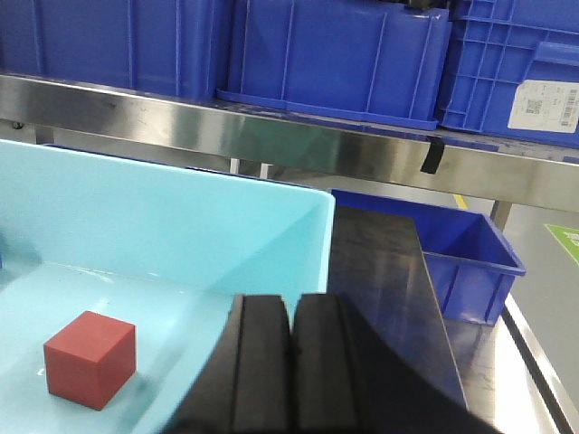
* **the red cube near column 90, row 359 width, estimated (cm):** 6
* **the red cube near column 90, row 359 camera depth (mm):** 235
